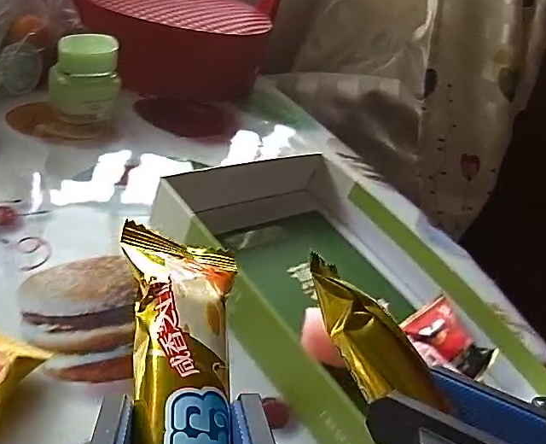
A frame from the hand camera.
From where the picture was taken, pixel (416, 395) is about 16.2 cm away.
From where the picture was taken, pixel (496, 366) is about 31.5 cm away.
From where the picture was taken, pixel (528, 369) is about 29.8 cm away.
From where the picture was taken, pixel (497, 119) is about 74.4 cm away.
